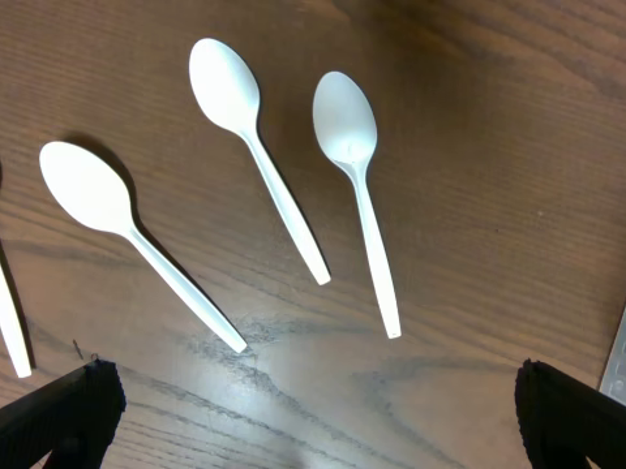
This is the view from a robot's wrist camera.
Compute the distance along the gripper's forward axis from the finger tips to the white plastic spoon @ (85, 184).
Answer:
17.3 centimetres.
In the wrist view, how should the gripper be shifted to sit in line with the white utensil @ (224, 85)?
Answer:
5.4 centimetres to the left, 4.1 centimetres up.
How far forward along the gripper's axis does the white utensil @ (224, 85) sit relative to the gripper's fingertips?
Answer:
20.1 centimetres.
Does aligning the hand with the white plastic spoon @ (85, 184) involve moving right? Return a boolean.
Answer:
False
